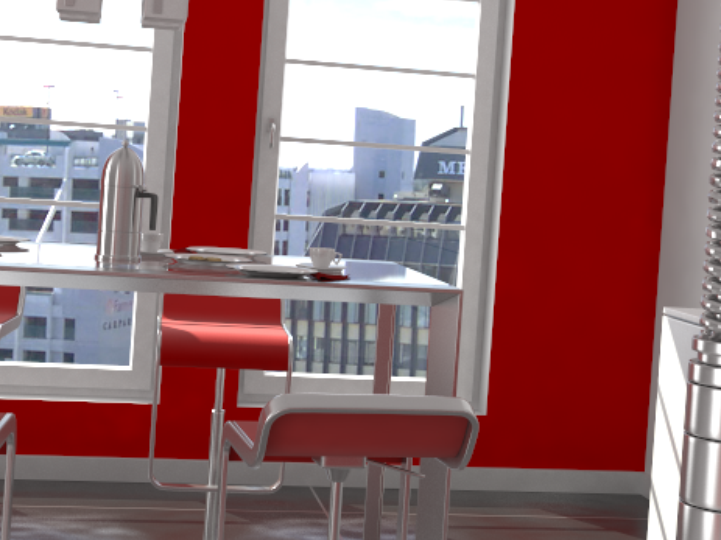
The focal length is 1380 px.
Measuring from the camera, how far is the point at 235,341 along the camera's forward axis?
409 centimetres

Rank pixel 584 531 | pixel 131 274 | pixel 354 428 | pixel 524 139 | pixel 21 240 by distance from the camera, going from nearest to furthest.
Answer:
pixel 354 428 < pixel 131 274 < pixel 21 240 < pixel 584 531 < pixel 524 139

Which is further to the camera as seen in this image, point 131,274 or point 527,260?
point 527,260

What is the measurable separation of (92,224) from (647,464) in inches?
96.0

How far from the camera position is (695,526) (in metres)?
0.65

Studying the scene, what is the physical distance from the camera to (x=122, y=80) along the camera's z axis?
534 cm

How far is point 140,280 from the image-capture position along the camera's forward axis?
3.01 metres

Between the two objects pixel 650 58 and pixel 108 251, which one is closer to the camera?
pixel 108 251

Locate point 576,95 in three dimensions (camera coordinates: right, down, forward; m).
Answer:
(0.87, -0.70, 5.54)

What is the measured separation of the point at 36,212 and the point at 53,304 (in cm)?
36

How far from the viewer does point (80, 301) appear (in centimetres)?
538

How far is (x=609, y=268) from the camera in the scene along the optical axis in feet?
18.5

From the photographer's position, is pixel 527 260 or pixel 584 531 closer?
pixel 584 531

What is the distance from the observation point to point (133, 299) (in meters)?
5.41

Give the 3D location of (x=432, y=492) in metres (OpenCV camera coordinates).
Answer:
(0.16, 0.51, 3.19)

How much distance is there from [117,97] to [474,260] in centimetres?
157

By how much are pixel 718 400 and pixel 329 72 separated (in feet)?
16.1

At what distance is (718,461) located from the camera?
25.2 inches

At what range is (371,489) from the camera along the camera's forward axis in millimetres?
3844

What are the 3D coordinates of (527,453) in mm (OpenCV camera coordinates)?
(673, 739, 5627)

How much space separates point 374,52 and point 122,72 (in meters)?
1.00

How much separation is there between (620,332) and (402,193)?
1.06m

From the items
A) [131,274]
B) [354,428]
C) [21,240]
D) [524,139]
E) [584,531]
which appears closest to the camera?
[354,428]
